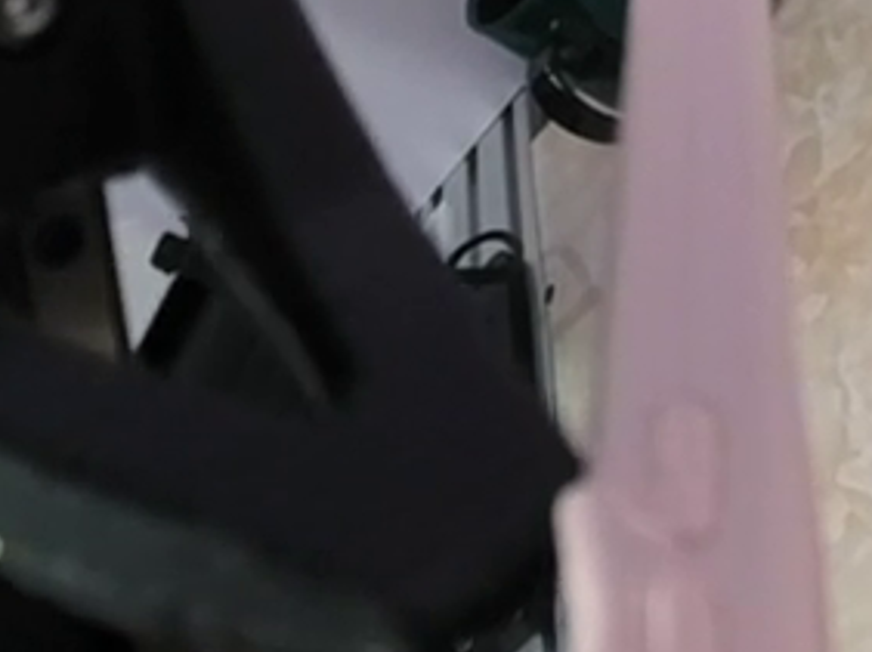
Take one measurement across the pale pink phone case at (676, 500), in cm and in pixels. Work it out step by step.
True size ≈ 1.2 cm
Opposite edges: (564, 500), (811, 500)
Size in pixels = 811 - 564 = 247 px
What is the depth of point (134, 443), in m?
0.079
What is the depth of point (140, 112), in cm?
11.9
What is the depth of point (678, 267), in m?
0.095
